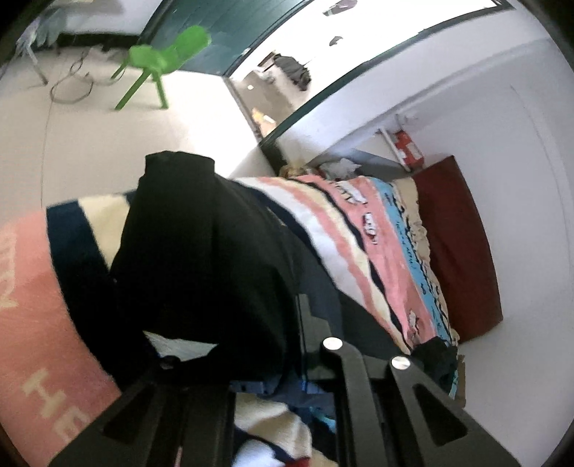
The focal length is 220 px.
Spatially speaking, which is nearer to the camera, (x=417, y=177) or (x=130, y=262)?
(x=130, y=262)

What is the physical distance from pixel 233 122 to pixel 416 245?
134.2cm

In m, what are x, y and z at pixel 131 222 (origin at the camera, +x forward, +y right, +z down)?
(0.088, -0.074, -0.006)

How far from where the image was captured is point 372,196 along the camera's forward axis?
808mm

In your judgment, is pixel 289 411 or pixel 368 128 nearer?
pixel 289 411

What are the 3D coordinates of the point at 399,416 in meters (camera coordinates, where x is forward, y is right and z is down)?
(0.041, 0.032, 0.051)

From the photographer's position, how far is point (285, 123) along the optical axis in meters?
1.189

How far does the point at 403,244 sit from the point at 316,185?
0.725 metres

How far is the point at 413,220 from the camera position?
128.3 centimetres

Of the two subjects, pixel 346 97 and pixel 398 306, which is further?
pixel 346 97

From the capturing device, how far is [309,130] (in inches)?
44.37

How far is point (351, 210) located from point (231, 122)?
1.063m

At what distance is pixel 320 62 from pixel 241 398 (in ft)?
8.216

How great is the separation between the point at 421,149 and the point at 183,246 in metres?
1.801

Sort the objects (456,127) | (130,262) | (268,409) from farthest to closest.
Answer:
(456,127) > (268,409) > (130,262)

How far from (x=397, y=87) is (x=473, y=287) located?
1.477 metres

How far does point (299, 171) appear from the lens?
3.843ft

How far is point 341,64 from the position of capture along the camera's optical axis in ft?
5.452

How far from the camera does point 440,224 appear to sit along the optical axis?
4.265 feet

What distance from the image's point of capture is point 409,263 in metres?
0.949

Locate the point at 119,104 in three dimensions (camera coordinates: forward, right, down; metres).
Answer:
(0.633, -0.715, -0.566)

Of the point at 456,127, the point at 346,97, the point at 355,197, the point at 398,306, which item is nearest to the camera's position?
the point at 398,306

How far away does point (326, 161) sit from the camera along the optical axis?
1.258 meters
